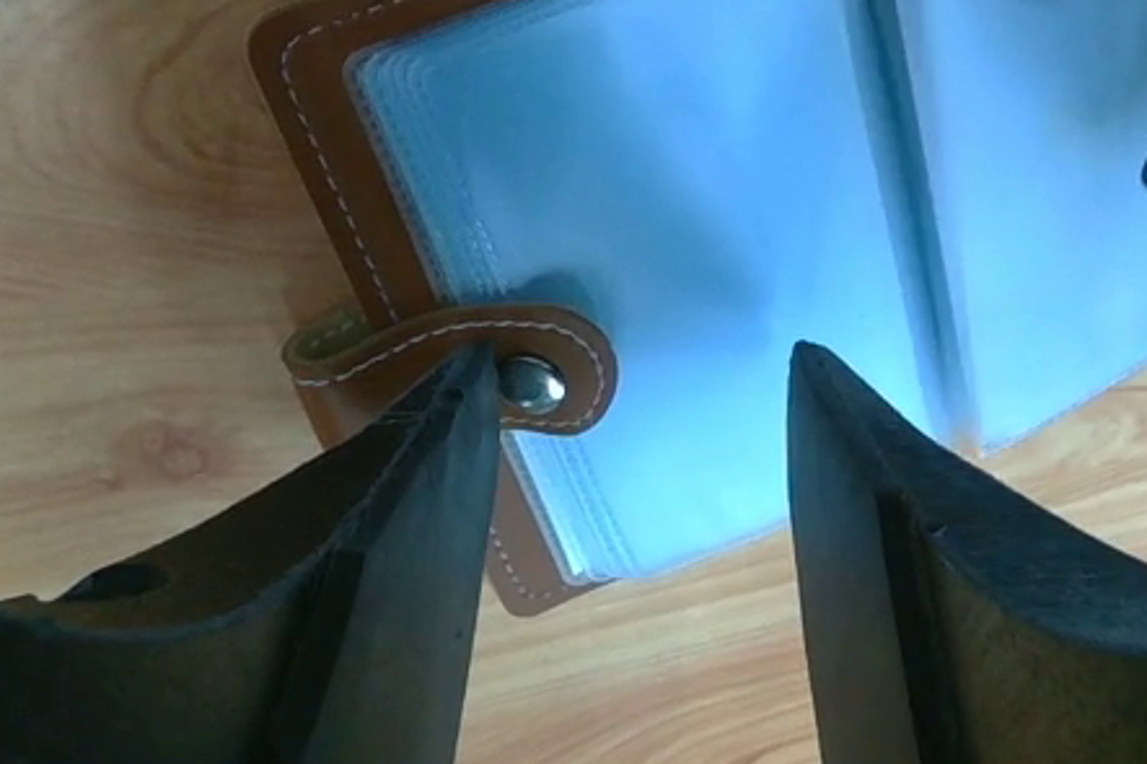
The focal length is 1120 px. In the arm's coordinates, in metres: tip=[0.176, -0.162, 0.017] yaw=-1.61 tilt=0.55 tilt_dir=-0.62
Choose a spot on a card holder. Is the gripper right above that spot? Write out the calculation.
Card holder: pixel (557, 179)
Where the gripper would land: (627, 343)
Offset right in the image ≈ -0.009 m
Offset up in the image ≈ 0.026 m
Image right, in the arm's axes = (cos(yaw), sin(yaw)) = (cos(-1.61), sin(-1.61)) = (-0.039, -0.999)
Image up, in the arm's axes = (-sin(yaw), cos(yaw)) = (0.999, -0.039)
Move = offset right * image right + offset up * image up = -0.009 * (-0.039, -0.999) + 0.026 * (0.999, -0.039) = (0.026, 0.008) m
New position = tip + move = (0.176, -0.162) + (0.026, 0.008) = (0.202, -0.154) m
Distance to move = sqrt(0.026^2 + 0.008^2) = 0.027 m
Lined up (within 0.02 m)? 0.027 >= 0.02, so no
